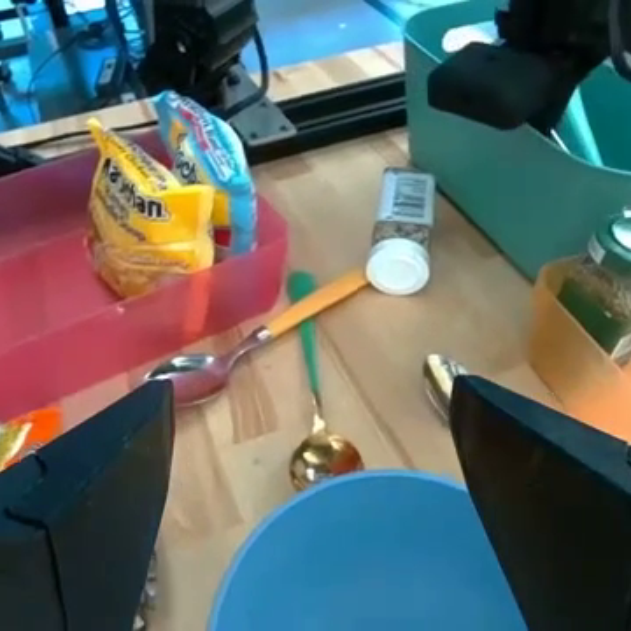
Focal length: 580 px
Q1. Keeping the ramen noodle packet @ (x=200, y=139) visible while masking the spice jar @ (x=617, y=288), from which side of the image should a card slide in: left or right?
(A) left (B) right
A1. (B) right

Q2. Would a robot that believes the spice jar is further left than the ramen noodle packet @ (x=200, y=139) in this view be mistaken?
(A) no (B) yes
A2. (B) yes

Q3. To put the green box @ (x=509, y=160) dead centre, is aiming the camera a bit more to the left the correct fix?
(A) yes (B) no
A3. (B) no

